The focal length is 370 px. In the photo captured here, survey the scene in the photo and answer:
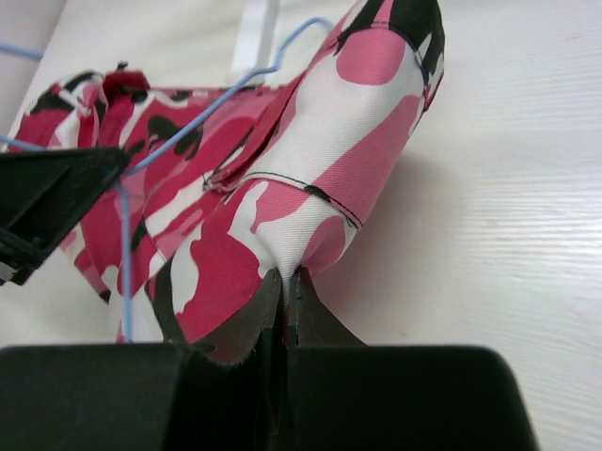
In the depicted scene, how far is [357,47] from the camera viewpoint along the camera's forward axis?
152mm

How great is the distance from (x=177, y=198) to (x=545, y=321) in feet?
0.908

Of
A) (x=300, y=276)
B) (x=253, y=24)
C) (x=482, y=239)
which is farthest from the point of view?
(x=253, y=24)

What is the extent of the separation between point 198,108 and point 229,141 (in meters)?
0.076

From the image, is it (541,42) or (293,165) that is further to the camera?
(541,42)

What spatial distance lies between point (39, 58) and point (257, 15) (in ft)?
1.836

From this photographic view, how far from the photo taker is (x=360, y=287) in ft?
0.838

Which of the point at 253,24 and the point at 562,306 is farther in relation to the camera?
the point at 253,24

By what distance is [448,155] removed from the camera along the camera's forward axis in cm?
25.6

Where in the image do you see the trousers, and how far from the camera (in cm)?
(348,141), 14.3 cm

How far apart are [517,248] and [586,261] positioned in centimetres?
3.3

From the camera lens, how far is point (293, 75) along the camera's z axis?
0.353 meters

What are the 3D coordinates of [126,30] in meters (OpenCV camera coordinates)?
(-0.265, -0.297, 0.551)

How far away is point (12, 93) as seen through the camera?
2.193 feet

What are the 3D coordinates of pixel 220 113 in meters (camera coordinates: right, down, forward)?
(-0.078, -0.109, 0.350)

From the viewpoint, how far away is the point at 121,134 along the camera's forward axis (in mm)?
389

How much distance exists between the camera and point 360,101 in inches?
5.70

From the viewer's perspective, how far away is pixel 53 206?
21.5 cm
